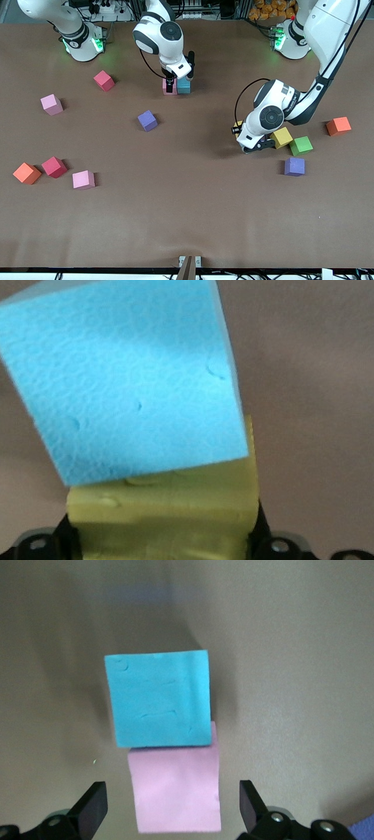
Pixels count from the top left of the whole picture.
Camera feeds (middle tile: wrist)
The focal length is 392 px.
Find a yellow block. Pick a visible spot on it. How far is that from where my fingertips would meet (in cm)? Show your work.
Where the fingertips would meet: at (169, 521), depth ≈ 16.4 cm
Yellow block: at (160, 530), depth ≈ 12.6 cm
Forward = object depth − fingertip depth = 12.6 − 16.4 = -3.8 cm
Right of the fingertips ≈ 0.0 cm
Down from the fingertips ≈ -1.1 cm
Total distance = √(forward² + right² + down²) = √((-3.8)² + 0.0² + (-1.1)²) = 4.0 cm
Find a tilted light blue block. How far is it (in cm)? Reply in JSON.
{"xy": [120, 371], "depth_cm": 10.6}
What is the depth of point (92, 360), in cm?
10.5
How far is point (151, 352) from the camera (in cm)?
10.3
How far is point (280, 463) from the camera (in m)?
0.189
